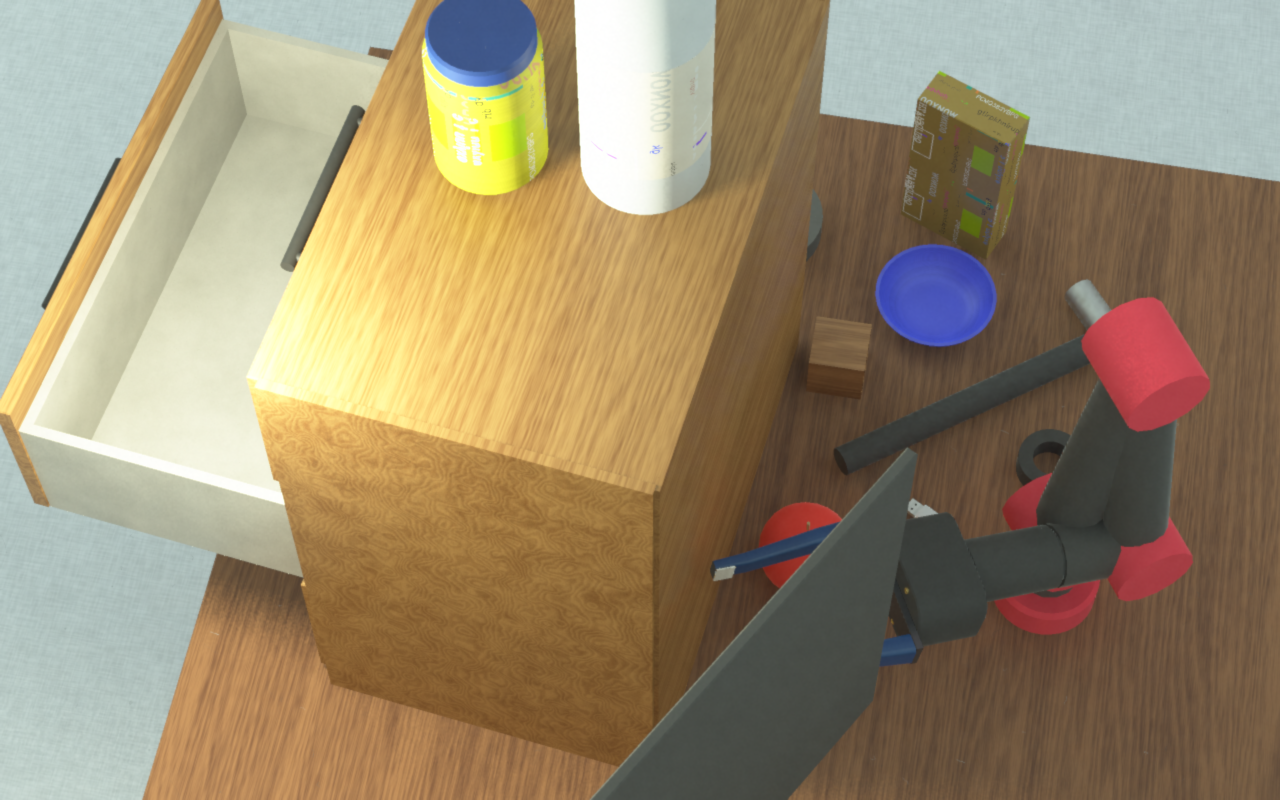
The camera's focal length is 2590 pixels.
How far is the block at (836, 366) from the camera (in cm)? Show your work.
Real size ≈ 6.4 cm
Endpoints: (832, 394), (844, 320)
Apparent size = √((844 − 832)² + (394 − 320)²) = 75 px
Distance from the camera = focal length × real size / apparent size = 2590 × 6.4 / 75 = 221.0 cm
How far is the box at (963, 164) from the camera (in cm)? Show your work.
Real size ≈ 9.6 cm
Endpoints: (909, 153), (1017, 176)
Apparent size = √((1017 − 909)² + (176 − 153)²) = 110 px
Distance from the camera = focal length × real size / apparent size = 2590 × 9.6 / 110 = 226.0 cm
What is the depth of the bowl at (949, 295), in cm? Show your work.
Real size ≈ 10.3 cm
Endpoints: (876, 295), (995, 295)
Apparent size = 995 − 876 = 119 px
Distance from the camera = focal length × real size / apparent size = 2590 × 10.3 / 119 = 224.2 cm
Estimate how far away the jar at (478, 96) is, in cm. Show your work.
Real size ≈ 7.5 cm
Endpoints: (428, 99), (544, 93)
Apparent size = √((544 − 428)² + (99 − 93)²) = 116 px
Distance from the camera = focal length × real size / apparent size = 2590 × 7.5 / 116 = 167.5 cm
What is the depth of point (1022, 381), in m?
2.195
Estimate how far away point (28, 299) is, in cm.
306.0
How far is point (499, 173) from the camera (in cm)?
172.9
